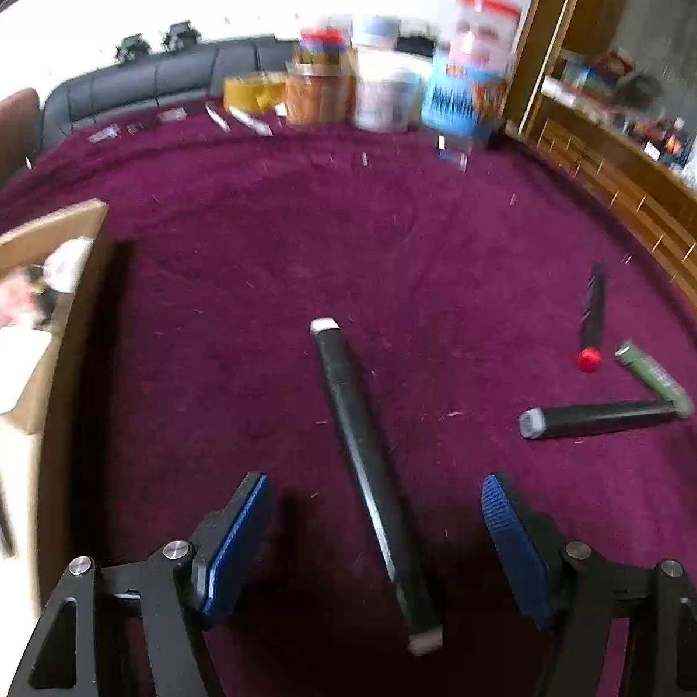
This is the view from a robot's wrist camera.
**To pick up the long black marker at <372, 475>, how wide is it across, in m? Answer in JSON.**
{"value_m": 0.014}

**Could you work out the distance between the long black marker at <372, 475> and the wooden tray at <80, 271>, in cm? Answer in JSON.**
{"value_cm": 18.6}

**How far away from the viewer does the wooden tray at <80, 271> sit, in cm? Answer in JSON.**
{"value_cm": 13.8}

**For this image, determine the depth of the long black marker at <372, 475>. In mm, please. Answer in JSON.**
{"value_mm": 130}

